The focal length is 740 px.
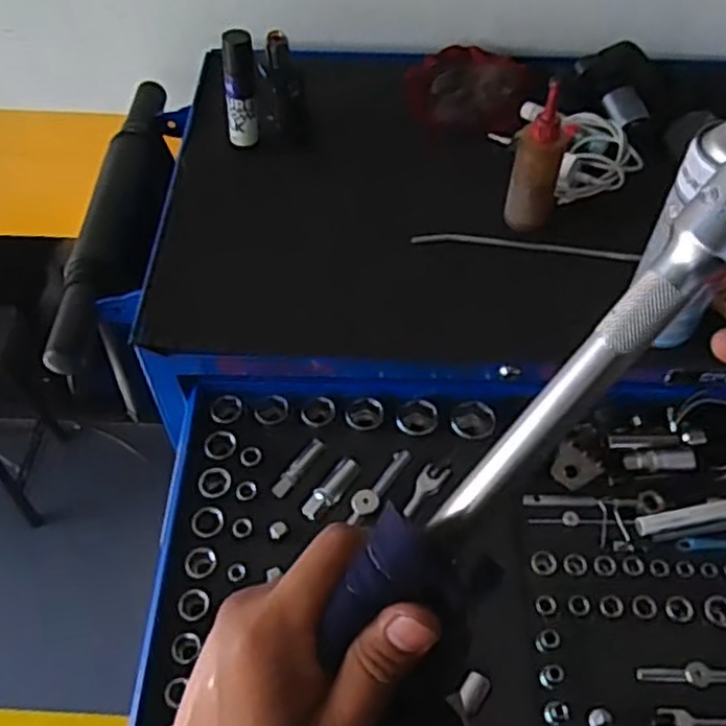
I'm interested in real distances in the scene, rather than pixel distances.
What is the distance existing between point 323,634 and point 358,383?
446 mm

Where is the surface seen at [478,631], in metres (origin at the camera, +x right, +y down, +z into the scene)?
(0.092, 0.212, 0.585)

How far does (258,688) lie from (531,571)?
39.5cm

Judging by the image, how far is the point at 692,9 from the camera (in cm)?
93.7

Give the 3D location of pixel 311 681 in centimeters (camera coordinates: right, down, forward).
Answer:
(-1.8, 11.0, 25.8)

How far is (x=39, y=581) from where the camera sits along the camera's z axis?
147.9cm

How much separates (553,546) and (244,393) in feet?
1.002

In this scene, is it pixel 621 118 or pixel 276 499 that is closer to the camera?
pixel 276 499

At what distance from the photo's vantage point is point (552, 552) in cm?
61.0

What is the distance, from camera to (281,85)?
0.742m

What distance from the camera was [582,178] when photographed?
733 mm

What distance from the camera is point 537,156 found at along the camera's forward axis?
655 millimetres

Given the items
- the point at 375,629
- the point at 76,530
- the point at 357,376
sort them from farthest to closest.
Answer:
the point at 76,530 > the point at 357,376 > the point at 375,629

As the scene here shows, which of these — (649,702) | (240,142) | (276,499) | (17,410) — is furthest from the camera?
(17,410)

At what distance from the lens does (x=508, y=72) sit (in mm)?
839

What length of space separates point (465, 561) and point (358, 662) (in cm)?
37.8

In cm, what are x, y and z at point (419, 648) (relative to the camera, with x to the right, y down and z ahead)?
(1.9, 9.7, 25.3)

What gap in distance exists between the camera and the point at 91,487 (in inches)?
62.01

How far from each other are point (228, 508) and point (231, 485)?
0.022 m

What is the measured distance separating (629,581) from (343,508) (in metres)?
0.242

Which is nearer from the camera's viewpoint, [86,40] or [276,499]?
[276,499]

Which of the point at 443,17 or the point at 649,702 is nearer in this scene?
the point at 649,702

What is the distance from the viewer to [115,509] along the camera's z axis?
5.260ft
